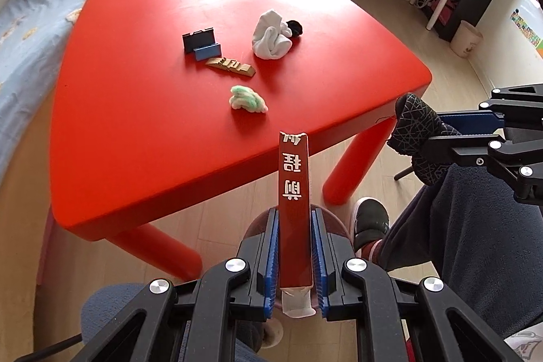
Determine the physical width of the red wrapper. A rough figure will do. Don't use digits. Fifteen millimetres
Is it the red wrapper or the red table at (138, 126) that's farther from the camera? The red table
How far do you reckon the red wrapper at (293, 203) is from the red table? A rough figure will do. Don't use digits. One hundred eighty-six millimetres
